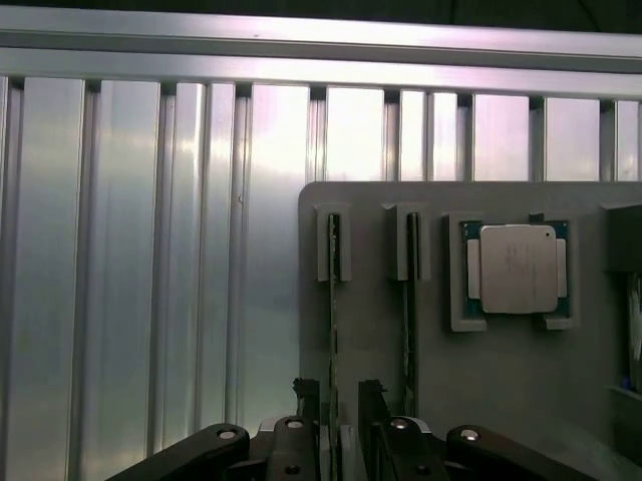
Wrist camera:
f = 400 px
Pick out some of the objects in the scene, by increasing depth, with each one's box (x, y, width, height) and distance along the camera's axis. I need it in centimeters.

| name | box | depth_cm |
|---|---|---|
| gray plastic holder | [383, 202, 47, 79] | 17.9 |
| gray plastic holder | [315, 202, 36, 80] | 18.3 |
| gray plastic holder | [299, 182, 343, 269] | 20.1 |

